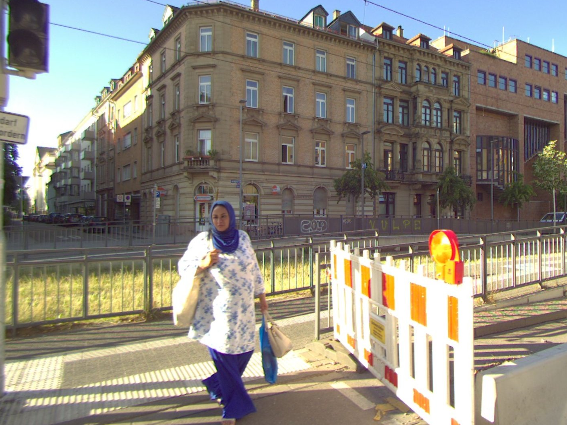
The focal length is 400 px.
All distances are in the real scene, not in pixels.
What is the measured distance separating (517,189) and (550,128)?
52.9 ft

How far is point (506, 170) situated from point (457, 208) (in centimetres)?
696

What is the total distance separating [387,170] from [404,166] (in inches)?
65.1

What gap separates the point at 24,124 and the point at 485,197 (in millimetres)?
46239

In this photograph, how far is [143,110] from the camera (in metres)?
38.4

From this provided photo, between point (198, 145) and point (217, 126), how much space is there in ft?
7.17

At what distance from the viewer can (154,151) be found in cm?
3568

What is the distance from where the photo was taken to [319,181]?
32.1m

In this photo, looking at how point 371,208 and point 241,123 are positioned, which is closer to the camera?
point 241,123

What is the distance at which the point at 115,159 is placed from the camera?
47.2m

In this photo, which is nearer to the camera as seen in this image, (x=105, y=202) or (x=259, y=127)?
(x=259, y=127)

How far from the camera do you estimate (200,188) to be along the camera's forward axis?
115ft

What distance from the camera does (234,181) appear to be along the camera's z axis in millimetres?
29282

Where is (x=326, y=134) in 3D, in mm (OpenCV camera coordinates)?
(3555, -6183, 32479)

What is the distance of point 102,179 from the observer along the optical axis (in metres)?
51.6

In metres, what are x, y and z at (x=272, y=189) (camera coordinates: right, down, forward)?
(-0.77, -1.66, 29.88)

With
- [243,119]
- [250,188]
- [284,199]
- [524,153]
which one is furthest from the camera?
[524,153]

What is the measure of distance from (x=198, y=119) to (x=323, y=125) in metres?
9.81

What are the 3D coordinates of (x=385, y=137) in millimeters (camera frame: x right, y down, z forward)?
(9296, -6529, 35105)

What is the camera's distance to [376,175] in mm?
30201

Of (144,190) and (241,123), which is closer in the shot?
(241,123)

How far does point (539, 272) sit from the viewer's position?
6.93 meters

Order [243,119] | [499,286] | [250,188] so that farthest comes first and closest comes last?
[250,188]
[243,119]
[499,286]
